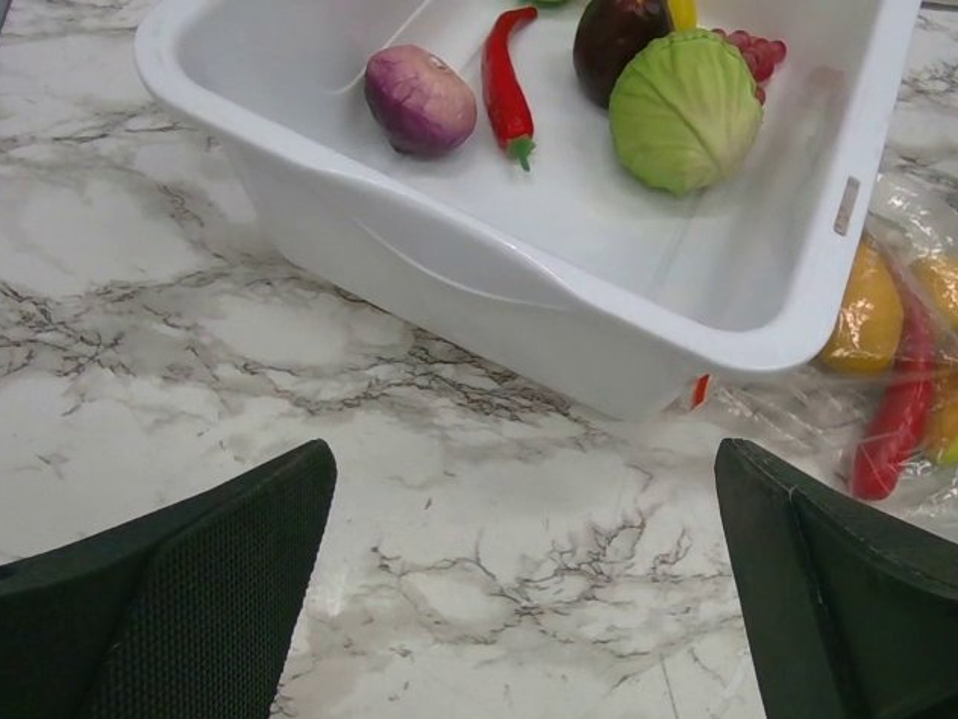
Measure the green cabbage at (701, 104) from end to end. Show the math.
Physical span: about 9.7 cm
Edges: (613, 141), (756, 82)
Apparent span = sqrt((756 - 613)^2 + (141 - 82)^2) = 155 px
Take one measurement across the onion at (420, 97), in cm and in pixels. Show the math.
Physical span: about 5.7 cm
Edges: (379, 124), (456, 74)
Apparent span = sqrt((456 - 379)^2 + (124 - 74)^2) = 92 px
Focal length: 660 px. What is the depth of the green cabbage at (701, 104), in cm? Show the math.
Distance = focal length * physical span / apparent span = 660 * 9.7 / 155 = 41.3 cm
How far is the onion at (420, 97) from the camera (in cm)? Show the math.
Distance = focal length * physical span / apparent span = 660 * 5.7 / 92 = 40.9 cm
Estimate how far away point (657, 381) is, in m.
0.312
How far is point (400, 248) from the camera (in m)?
0.284
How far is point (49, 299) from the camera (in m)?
0.366
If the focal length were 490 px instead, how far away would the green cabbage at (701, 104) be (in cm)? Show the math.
Distance = focal length * physical span / apparent span = 490 * 9.7 / 155 = 30.7 cm
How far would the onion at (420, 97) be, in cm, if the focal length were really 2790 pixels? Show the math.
Distance = focal length * physical span / apparent span = 2790 * 5.7 / 92 = 172.9 cm
